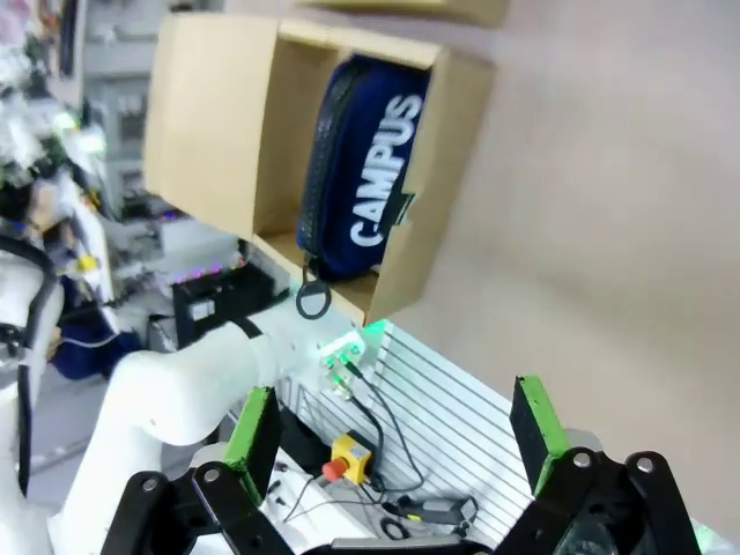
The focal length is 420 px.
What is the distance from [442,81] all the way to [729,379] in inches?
12.68

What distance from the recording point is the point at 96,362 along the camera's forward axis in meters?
2.224

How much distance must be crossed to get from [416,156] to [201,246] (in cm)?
212.5

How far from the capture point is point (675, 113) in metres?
0.227

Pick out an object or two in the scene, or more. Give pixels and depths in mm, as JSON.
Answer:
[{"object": "box", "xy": [453, 162], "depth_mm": 337}, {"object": "pouch", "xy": [368, 174], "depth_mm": 369}]

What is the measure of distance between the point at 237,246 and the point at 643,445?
2287 millimetres

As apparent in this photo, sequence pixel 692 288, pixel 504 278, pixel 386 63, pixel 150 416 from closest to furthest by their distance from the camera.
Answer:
pixel 692 288
pixel 386 63
pixel 504 278
pixel 150 416

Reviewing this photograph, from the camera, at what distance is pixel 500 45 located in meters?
0.301

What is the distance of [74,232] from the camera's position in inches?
89.64

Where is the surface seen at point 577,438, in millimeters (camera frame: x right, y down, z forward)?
(57, 42, 101)

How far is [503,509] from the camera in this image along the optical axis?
61.6 cm

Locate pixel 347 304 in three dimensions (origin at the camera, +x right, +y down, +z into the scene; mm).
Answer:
(-21, 17, 395)

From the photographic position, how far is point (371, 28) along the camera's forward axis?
0.374m

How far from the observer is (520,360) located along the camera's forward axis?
14.83 inches

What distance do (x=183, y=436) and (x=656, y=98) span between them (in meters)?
0.589

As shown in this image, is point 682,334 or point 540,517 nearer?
point 540,517

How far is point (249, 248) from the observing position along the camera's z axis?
2.335 m

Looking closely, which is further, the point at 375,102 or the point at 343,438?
the point at 343,438
